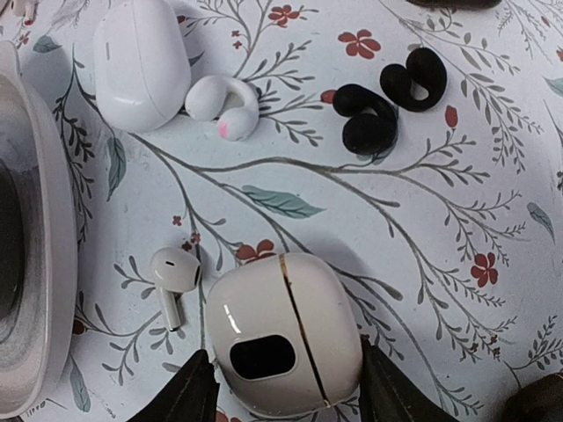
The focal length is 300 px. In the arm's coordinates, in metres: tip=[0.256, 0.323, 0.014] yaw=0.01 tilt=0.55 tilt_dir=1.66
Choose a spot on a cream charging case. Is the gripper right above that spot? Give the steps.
Cream charging case: pixel (282, 329)
Going straight down, the gripper lands at: (286, 362)
Offset right in the picture ~ 0.000 m
Offset up in the picture ~ 0.017 m
Picture right, in the arm's axes = (cos(yaw), sin(yaw)) = (cos(0.01), sin(0.01)) = (1.000, 0.010)
Picture up, in the arm's axes = (-sin(yaw), cos(yaw)) = (-0.010, 1.000)
Move = offset right * picture right + offset up * picture up = 0.000 * (1.000, 0.010) + 0.017 * (-0.010, 1.000) = (0.000, 0.017) m
New position = tip + move = (0.256, 0.323) + (0.000, 0.017) = (0.256, 0.340) m
Distance to move = sqrt(0.000**2 + 0.017**2) = 0.017 m
Lined up (within 0.02 m)? 0.017 < 0.02, so yes
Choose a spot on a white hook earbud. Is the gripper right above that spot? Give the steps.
White hook earbud: pixel (206, 97)
Going straight down, the gripper lands at: (286, 362)
Offset right in the picture ~ -0.025 m
Offset up in the picture ~ 0.091 m
Picture right, in the arm's axes = (cos(yaw), sin(yaw)) = (cos(0.01), sin(0.01)) = (1.000, 0.010)
Picture up, in the arm's axes = (-sin(yaw), cos(yaw)) = (-0.010, 1.000)
Move = offset right * picture right + offset up * picture up = -0.025 * (1.000, 0.010) + 0.091 * (-0.010, 1.000) = (-0.026, 0.091) m
New position = tip + move = (0.256, 0.323) + (-0.026, 0.091) = (0.230, 0.414) m
Distance to move = sqrt((-0.026)**2 + 0.091**2) = 0.095 m
Lined up (within 0.02 m)? 0.095 >= 0.02, so no
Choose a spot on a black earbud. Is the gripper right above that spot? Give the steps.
Black earbud: pixel (425, 69)
Going straight down, the gripper lands at: (286, 362)
Offset right in the picture ~ 0.055 m
Offset up in the picture ~ 0.103 m
Picture right, in the arm's axes = (cos(yaw), sin(yaw)) = (cos(0.01), sin(0.01)) = (1.000, 0.010)
Picture up, in the arm's axes = (-sin(yaw), cos(yaw)) = (-0.010, 1.000)
Move = offset right * picture right + offset up * picture up = 0.055 * (1.000, 0.010) + 0.103 * (-0.010, 1.000) = (0.054, 0.104) m
New position = tip + move = (0.256, 0.323) + (0.054, 0.104) = (0.310, 0.427) m
Distance to move = sqrt(0.054**2 + 0.104**2) = 0.117 m
Lined up (within 0.02 m)? 0.117 >= 0.02, so no
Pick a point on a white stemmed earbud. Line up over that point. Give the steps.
White stemmed earbud: pixel (177, 270)
Going straight down, the gripper lands at: (286, 362)
Offset right in the picture ~ -0.035 m
Offset up in the picture ~ 0.032 m
Picture right, in the arm's axes = (cos(yaw), sin(yaw)) = (cos(0.01), sin(0.01)) = (1.000, 0.010)
Picture up, in the arm's axes = (-sin(yaw), cos(yaw)) = (-0.010, 1.000)
Move = offset right * picture right + offset up * picture up = -0.035 * (1.000, 0.010) + 0.032 * (-0.010, 1.000) = (-0.035, 0.032) m
New position = tip + move = (0.256, 0.323) + (-0.035, 0.032) = (0.221, 0.355) m
Distance to move = sqrt((-0.035)**2 + 0.032**2) = 0.047 m
Already lined up (within 0.02 m)? 0.047 >= 0.02, so no
